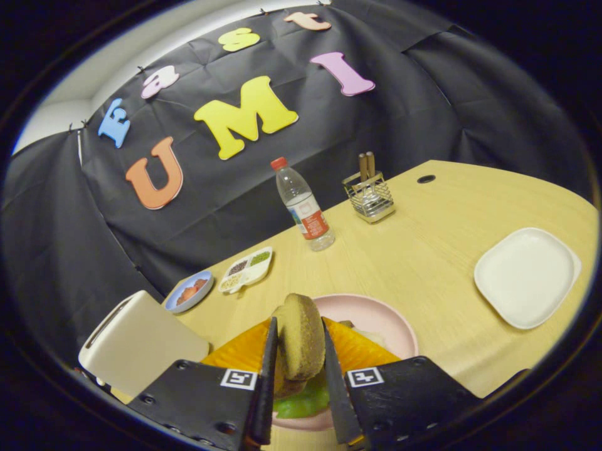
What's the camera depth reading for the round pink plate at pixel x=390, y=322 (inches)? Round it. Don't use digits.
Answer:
seven inches
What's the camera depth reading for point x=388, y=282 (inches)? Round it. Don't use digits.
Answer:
ten inches
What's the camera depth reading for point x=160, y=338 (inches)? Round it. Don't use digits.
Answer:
seven inches
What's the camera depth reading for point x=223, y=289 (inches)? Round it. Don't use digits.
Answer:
eighteen inches
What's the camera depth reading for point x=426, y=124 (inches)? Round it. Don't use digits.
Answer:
twenty-six inches
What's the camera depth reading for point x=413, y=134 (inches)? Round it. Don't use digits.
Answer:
twenty-seven inches
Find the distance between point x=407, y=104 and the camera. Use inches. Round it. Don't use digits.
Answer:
twenty-five inches
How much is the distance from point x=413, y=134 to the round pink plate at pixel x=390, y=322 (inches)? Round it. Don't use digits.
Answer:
thirty-four inches
